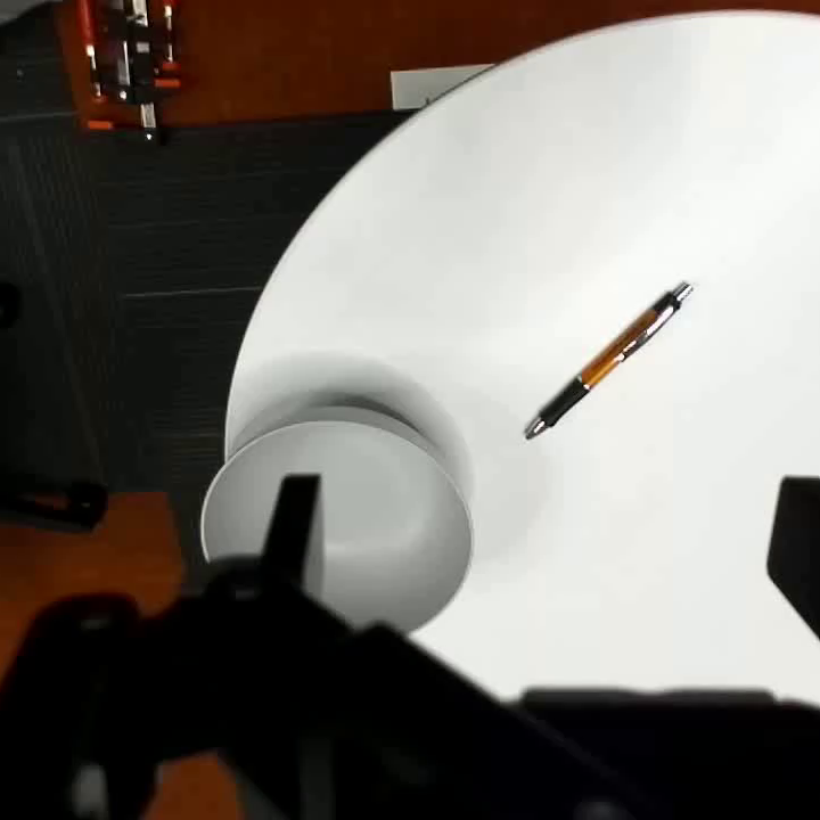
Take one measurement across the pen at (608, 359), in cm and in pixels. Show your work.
Actual size ≈ 14.0 cm
Edge pixels: (525, 435), (691, 285)
Size in pixels = √((691 - 525)² + (435 - 285)²) = 224 px
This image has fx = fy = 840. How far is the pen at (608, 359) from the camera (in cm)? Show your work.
Depth = focal length · actual size / size in pixels = 840 · 14.0 / 224 = 52.5 cm
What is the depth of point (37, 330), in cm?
132.2
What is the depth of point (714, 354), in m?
0.524
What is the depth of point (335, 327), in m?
0.532
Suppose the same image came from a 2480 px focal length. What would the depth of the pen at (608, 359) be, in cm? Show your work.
Depth = focal length · actual size / size in pixels = 2480 · 14.0 / 224 = 155.0 cm
